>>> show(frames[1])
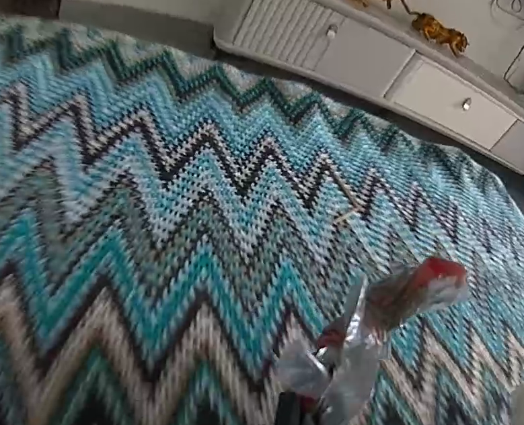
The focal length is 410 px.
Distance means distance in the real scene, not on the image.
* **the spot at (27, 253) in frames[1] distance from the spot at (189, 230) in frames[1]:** 8 centimeters
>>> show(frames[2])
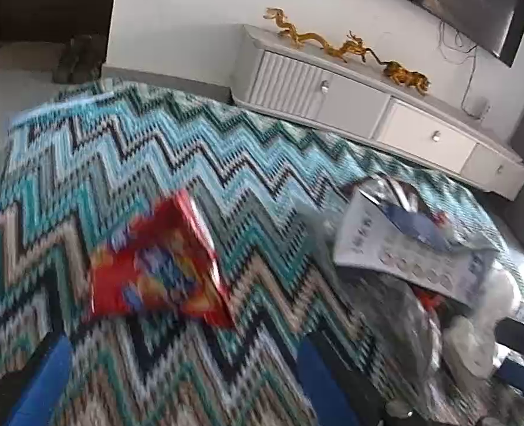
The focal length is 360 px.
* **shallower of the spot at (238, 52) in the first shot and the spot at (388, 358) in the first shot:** the spot at (388, 358) in the first shot
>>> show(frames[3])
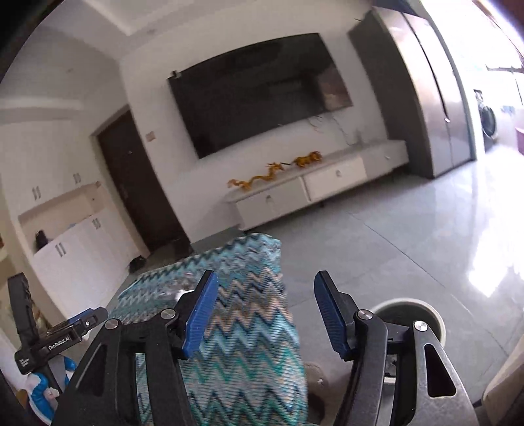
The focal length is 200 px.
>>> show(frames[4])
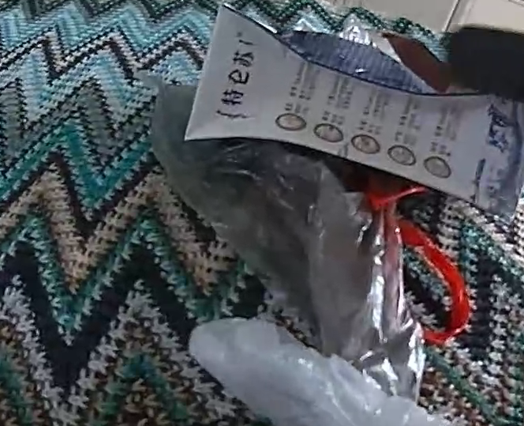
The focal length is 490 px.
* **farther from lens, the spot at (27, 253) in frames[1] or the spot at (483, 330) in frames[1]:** the spot at (483, 330) in frames[1]
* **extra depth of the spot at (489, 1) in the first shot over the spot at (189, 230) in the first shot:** 121 centimeters
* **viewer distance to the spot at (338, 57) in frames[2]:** 144 centimeters
